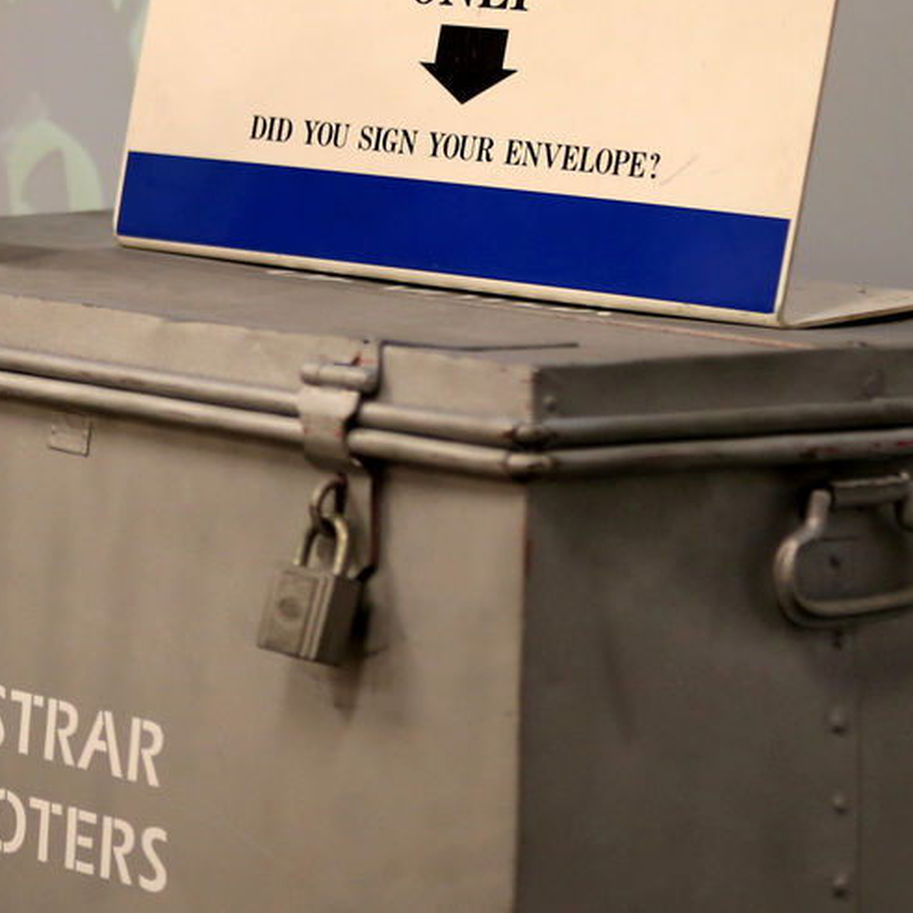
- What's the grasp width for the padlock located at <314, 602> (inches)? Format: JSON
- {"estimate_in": 1.6}
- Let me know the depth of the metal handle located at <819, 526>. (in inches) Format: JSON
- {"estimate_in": 57.6}
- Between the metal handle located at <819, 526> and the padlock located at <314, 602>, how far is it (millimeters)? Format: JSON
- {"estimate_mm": 241}
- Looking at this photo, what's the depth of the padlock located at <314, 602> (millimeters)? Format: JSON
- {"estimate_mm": 1440}
